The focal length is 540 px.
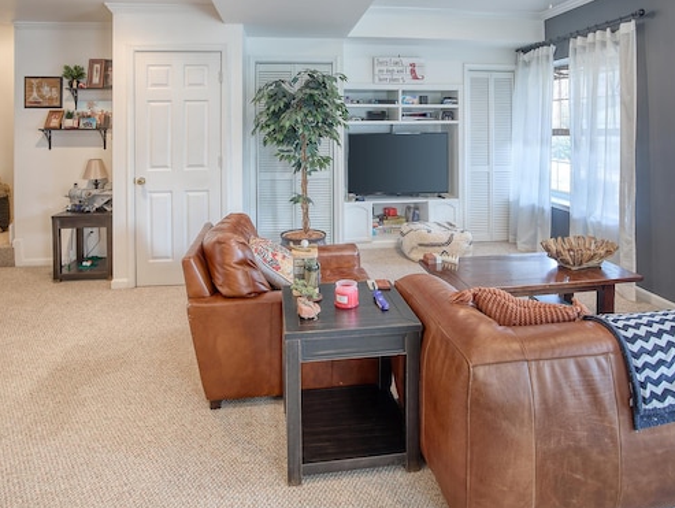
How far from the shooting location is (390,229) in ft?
20.9

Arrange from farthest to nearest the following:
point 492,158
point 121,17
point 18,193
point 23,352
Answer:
point 492,158 > point 18,193 > point 121,17 > point 23,352

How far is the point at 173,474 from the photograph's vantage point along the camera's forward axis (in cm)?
212

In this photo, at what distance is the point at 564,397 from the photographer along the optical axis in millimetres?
1585

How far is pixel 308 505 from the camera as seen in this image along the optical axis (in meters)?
1.93

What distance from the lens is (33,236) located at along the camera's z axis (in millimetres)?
5415

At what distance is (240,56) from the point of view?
15.1 ft

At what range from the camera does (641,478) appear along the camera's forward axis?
5.45 feet

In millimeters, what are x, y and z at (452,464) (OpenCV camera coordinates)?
(353, 645, 1694)

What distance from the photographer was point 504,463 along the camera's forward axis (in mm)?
1590

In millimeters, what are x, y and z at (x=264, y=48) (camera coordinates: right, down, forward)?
(-745, -2111, 5487)

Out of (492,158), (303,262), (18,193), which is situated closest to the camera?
(303,262)

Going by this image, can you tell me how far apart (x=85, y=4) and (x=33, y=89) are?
119 centimetres

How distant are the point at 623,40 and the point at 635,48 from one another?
14 centimetres

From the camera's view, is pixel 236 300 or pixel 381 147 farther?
pixel 381 147

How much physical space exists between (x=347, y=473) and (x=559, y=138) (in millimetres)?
4734

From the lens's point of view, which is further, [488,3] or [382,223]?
[382,223]

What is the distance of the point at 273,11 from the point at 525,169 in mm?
3347

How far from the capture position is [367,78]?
601 cm

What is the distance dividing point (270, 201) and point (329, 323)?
4.02 meters

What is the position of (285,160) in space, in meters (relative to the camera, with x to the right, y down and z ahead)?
(-0.54, -0.97, 5.59)

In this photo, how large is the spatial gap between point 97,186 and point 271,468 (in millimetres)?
3966

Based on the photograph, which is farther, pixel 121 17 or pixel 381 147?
pixel 381 147
